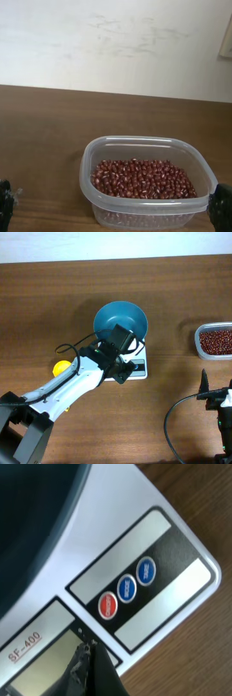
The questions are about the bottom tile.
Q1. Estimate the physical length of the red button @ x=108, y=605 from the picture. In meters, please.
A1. 0.015 meters

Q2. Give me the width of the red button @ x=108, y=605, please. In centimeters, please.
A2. 1.0 centimeters

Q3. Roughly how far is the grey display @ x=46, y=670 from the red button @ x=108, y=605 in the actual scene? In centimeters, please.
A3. 5.3 centimeters

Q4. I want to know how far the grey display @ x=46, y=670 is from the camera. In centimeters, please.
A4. 13.6 centimeters

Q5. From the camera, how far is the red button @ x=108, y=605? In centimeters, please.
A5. 13.2 centimeters

